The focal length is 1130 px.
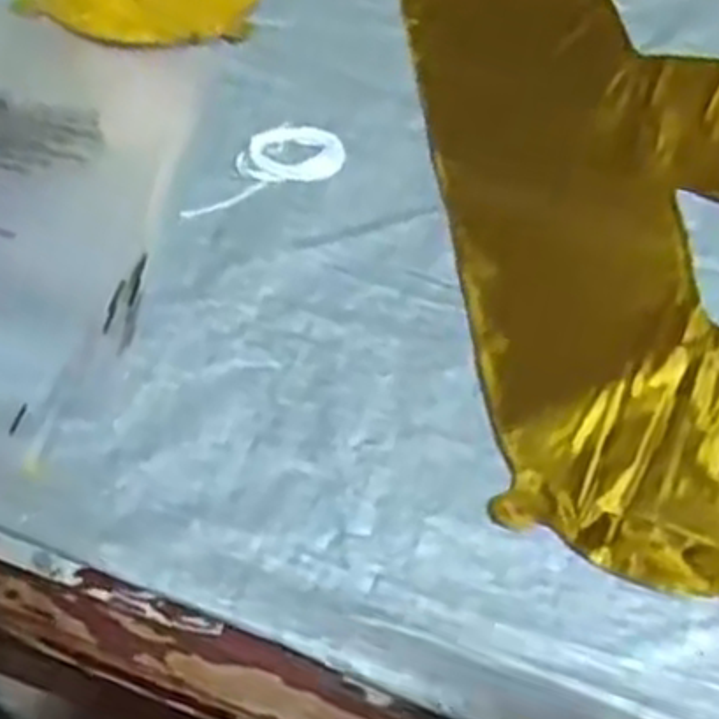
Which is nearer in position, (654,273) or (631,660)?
(631,660)

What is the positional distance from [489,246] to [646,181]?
0.083 metres

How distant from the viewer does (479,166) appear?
52.8cm

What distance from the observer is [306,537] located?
424 mm

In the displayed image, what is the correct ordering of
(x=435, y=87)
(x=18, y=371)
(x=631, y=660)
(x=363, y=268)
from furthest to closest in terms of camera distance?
(x=435, y=87), (x=363, y=268), (x=18, y=371), (x=631, y=660)

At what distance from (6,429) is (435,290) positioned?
189mm

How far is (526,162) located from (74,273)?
0.693ft

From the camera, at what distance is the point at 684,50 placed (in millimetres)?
571

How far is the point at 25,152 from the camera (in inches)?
20.48

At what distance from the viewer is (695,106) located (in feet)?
1.810

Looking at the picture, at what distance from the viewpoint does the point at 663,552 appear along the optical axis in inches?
16.91

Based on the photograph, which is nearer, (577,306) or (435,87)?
(577,306)

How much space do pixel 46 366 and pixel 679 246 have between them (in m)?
0.278

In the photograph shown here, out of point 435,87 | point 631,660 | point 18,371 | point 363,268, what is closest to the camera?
point 631,660

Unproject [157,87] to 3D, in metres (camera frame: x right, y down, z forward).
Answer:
(-0.099, -0.133, 0.549)

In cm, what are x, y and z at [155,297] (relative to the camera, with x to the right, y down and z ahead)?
(-8.7, -2.6, 48.0)

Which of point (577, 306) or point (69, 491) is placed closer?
point (69, 491)

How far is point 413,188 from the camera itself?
52.2cm

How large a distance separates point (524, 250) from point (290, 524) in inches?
6.53

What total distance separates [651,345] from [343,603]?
17.2 cm

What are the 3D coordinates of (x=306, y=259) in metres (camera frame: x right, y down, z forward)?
(-0.023, -0.044, 0.498)

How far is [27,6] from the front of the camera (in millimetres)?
581

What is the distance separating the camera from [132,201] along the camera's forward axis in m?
0.510
